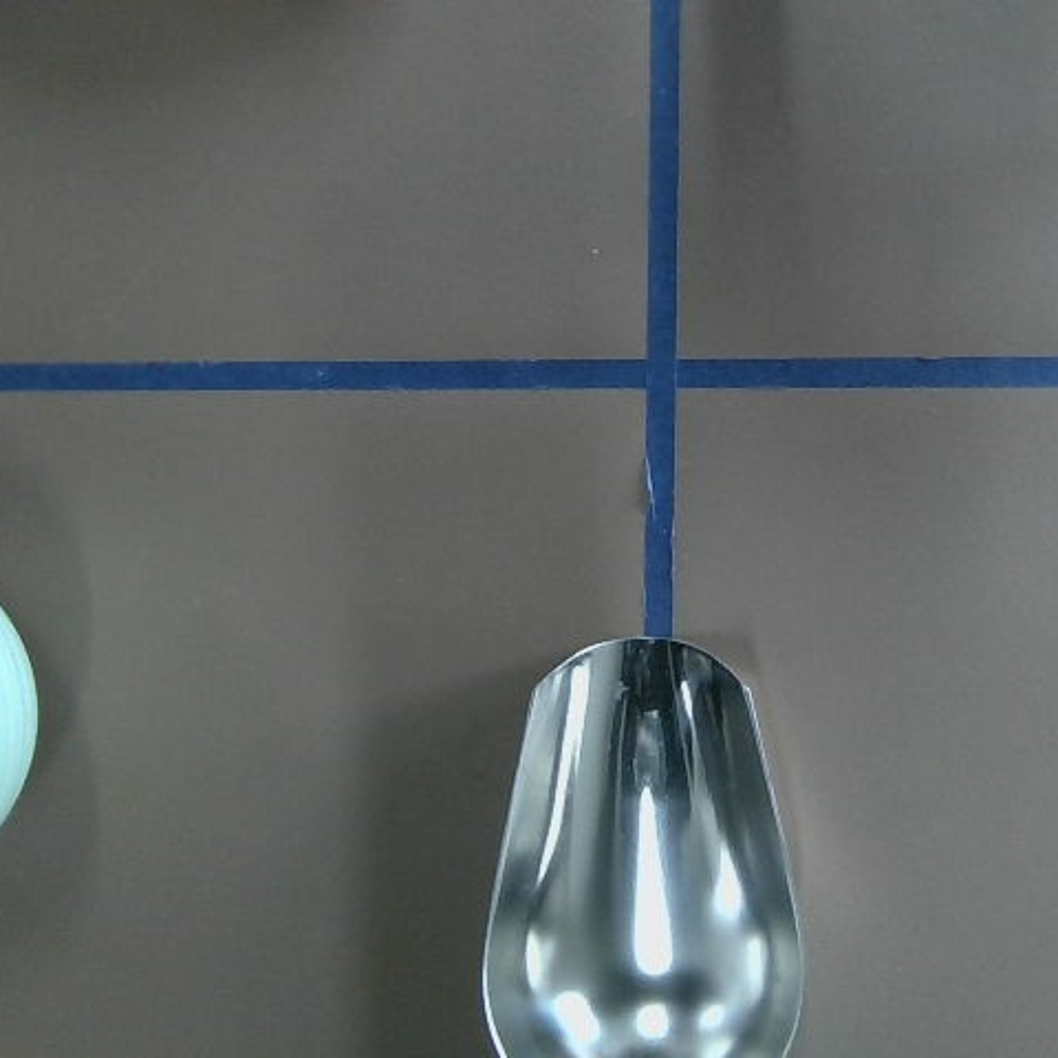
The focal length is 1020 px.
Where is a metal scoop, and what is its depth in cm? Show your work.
Pixel: (644, 931)
Endpoints: (503, 848), (783, 848)
Size in pixels = 783 - 503 = 280 px
Actual size ≈ 9.0 cm
Depth = focal length × actual size / size in pixels = 1020 × 9.0 / 280 = 32.8 cm
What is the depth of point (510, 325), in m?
0.350
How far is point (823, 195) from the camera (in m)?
0.341
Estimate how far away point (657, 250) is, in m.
0.346
